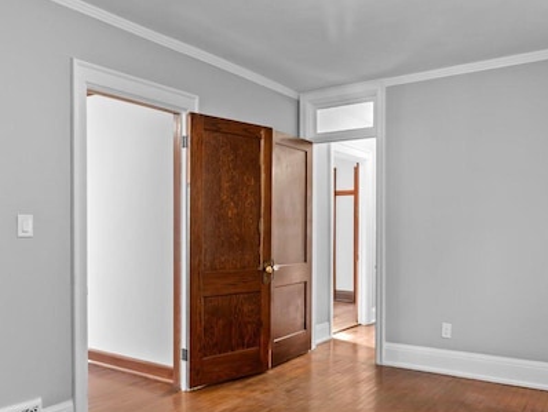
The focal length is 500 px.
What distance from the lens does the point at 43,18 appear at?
3254mm

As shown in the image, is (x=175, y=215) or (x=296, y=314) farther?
(x=296, y=314)

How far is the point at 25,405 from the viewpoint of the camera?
9.87ft

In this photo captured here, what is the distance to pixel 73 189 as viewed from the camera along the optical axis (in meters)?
3.34

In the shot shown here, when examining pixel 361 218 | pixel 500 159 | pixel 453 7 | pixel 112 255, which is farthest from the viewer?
pixel 361 218

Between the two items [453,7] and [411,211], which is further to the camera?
[411,211]

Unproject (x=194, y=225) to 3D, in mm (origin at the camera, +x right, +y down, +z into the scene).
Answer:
(-604, 157, 4014)

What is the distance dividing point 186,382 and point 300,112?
9.74ft

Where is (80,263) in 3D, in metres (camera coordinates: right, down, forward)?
(-1.22, 0.38, 3.34)

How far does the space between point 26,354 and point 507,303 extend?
138 inches

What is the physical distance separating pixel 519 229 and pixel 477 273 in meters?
0.52

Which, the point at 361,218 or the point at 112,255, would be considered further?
the point at 361,218

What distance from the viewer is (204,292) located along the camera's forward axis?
4.04 m

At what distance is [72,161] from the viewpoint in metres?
3.34

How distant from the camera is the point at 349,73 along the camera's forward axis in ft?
15.3

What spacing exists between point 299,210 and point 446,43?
6.71 ft

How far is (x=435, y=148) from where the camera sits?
4444 mm

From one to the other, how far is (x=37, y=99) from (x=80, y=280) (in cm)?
112

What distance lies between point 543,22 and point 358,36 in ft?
4.25

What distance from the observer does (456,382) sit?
4.01 meters

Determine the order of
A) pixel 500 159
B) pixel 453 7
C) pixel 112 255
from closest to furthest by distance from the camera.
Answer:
pixel 453 7 → pixel 500 159 → pixel 112 255

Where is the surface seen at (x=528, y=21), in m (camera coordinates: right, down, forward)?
(1.76, -1.28, 3.40)

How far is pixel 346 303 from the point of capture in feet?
28.4
